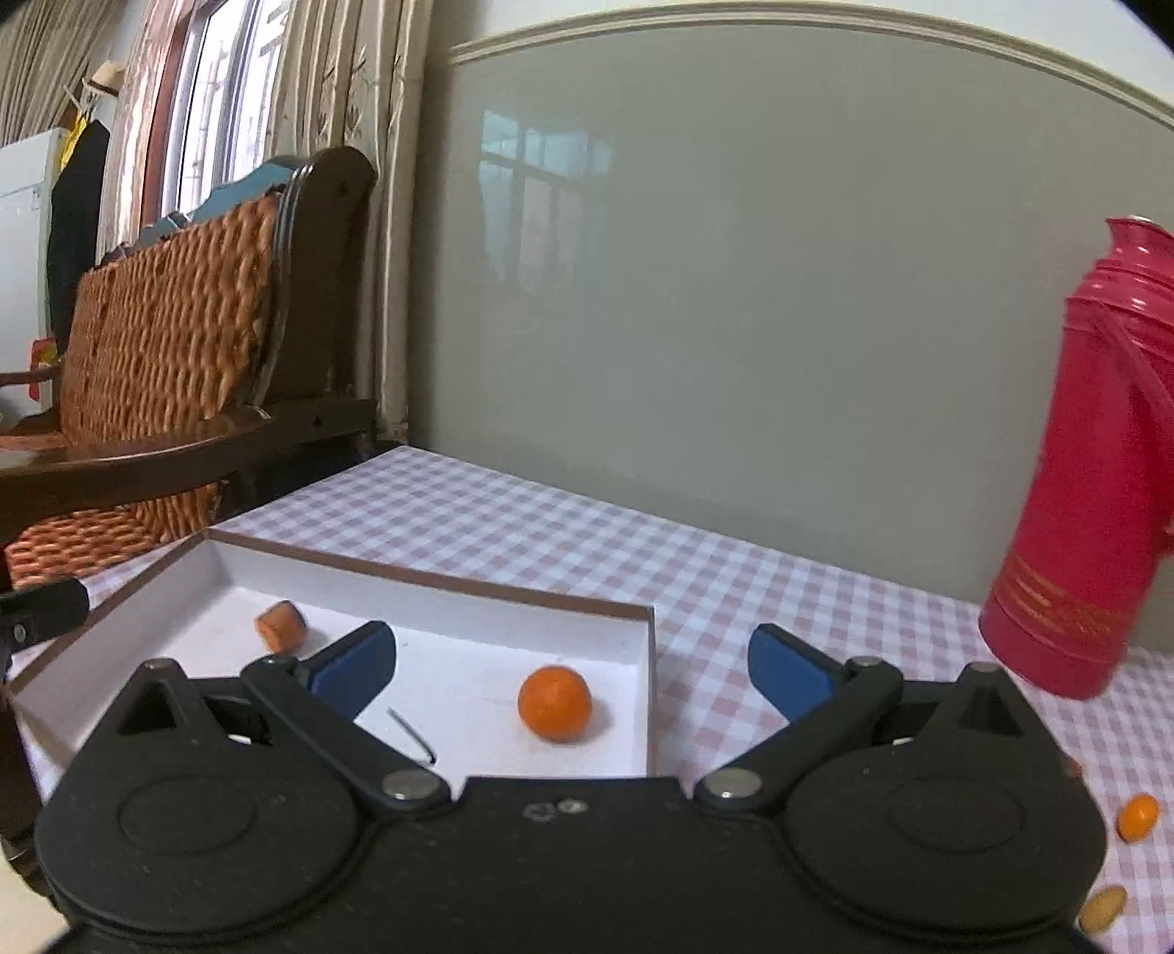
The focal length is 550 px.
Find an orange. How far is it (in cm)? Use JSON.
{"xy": [556, 697], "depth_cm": 25.6}
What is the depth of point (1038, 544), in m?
0.303
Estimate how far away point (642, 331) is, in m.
0.539
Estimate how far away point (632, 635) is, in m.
0.311
